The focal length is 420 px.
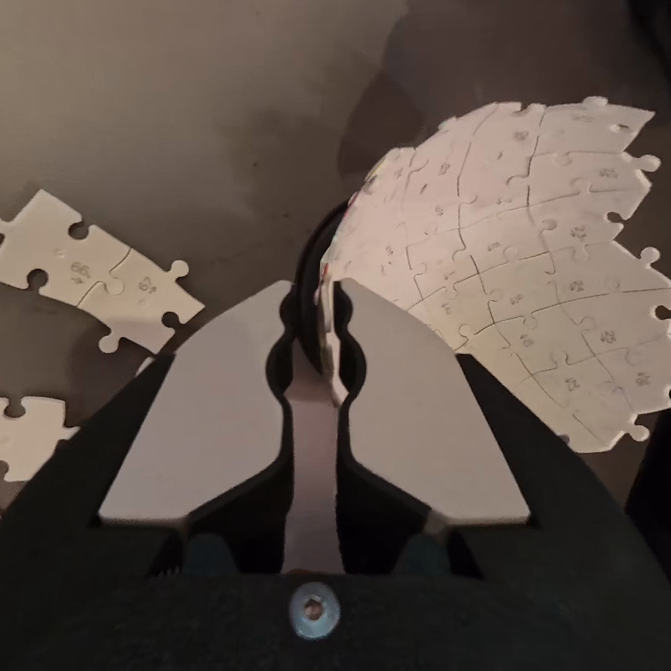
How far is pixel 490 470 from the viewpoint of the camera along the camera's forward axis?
7.1 centimetres

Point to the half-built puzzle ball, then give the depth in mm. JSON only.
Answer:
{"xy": [526, 281], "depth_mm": 183}

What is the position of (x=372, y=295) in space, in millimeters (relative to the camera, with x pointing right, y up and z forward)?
(10, 11, 115)

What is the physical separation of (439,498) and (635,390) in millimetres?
133

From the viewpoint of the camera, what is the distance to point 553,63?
218 millimetres

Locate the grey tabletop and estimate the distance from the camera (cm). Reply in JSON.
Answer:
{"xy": [90, 58], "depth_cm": 11.7}

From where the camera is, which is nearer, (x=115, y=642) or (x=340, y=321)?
(x=115, y=642)

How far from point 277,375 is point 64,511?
0.147 feet

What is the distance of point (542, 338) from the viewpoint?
184 millimetres

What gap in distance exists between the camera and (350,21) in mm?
156

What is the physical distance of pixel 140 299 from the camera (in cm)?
13.8

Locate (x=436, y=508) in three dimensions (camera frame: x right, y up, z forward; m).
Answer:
(0.015, -0.026, 0.066)

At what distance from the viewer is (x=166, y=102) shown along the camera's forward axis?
0.130 m

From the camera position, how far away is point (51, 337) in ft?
0.422

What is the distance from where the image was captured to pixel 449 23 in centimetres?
17.9

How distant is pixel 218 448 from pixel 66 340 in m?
0.089

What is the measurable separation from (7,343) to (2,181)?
0.154ft

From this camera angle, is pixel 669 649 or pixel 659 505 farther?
pixel 659 505

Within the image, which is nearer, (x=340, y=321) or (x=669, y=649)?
(x=669, y=649)
